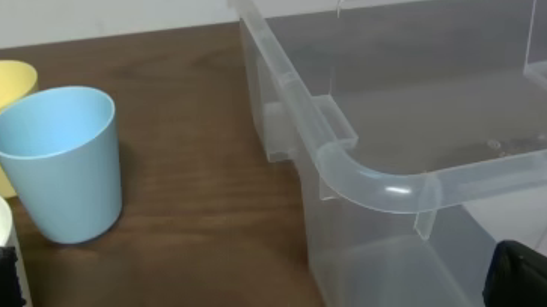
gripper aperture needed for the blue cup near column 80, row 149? That'd be about 2.6 inches.
